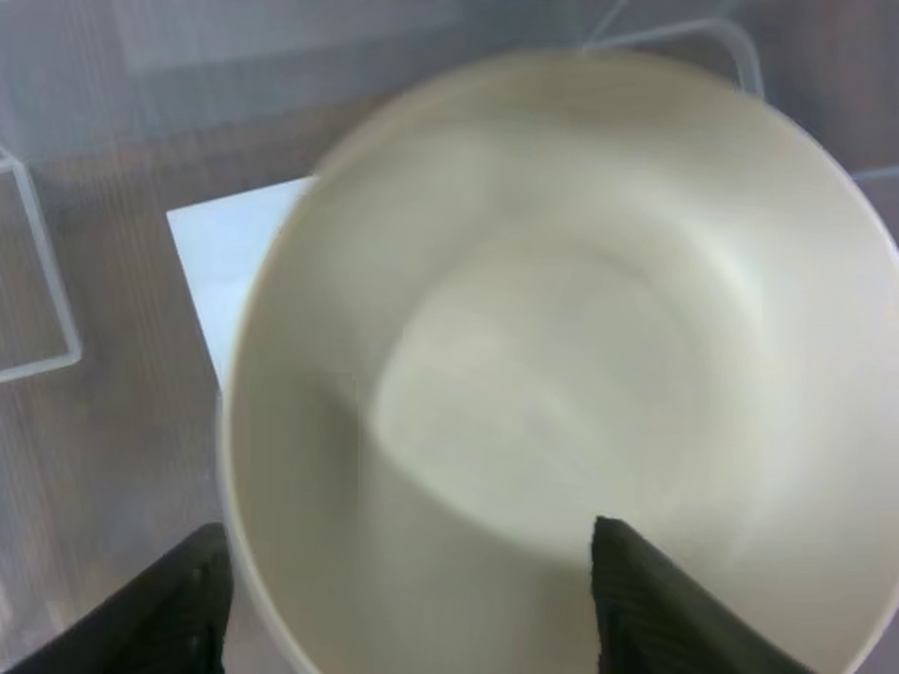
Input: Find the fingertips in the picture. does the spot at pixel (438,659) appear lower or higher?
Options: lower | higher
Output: lower
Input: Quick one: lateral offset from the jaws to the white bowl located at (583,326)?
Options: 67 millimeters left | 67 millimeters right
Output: 67 millimeters right
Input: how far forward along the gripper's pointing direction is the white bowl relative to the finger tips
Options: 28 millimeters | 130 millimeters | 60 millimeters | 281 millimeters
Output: 130 millimeters
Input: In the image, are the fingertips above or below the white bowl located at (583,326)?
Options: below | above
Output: below
